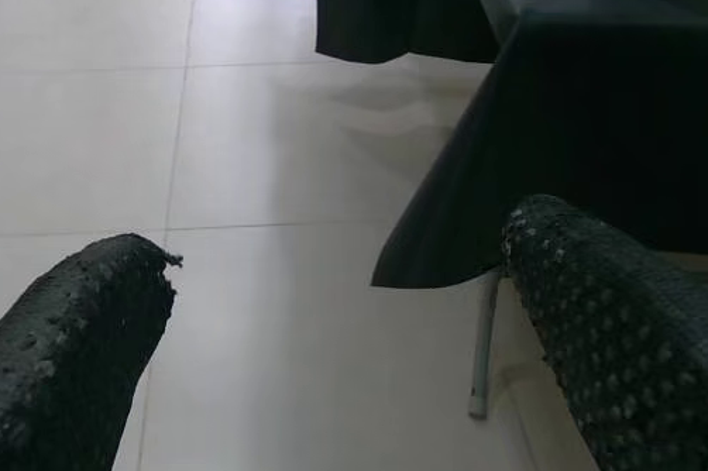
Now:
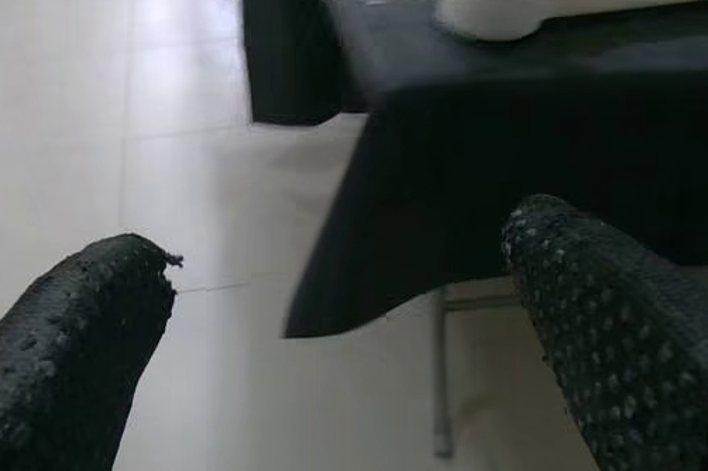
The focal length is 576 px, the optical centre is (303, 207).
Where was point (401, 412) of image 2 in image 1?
[439, 369]
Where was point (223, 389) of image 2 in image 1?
[264, 324]
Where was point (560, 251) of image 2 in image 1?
on the gripper
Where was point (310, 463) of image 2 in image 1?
[344, 406]
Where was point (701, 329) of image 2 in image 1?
on the gripper
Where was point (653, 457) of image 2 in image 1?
on the gripper
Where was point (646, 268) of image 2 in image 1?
on the gripper
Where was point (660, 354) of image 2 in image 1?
on the gripper
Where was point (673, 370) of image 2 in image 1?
on the gripper
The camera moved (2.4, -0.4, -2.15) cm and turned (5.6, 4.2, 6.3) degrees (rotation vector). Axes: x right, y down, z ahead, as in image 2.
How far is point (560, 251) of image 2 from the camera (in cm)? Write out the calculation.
Match in image 1: it moves with the camera, so can't triangulate
Depth: about 8.5 cm
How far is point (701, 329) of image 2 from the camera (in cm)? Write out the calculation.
Match in image 1: it moves with the camera, so can't triangulate
Depth: about 6.3 cm
